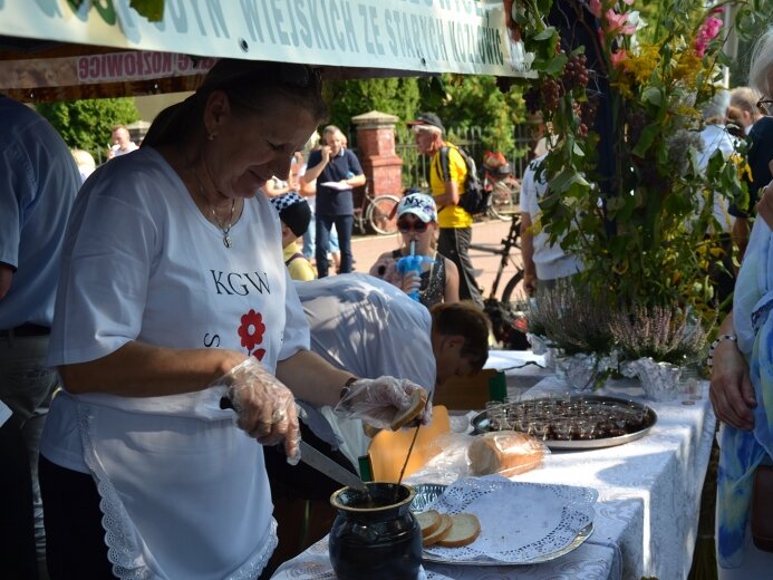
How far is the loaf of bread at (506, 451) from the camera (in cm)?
198.5
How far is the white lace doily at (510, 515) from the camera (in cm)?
162.5
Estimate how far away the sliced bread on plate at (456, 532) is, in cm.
154.1
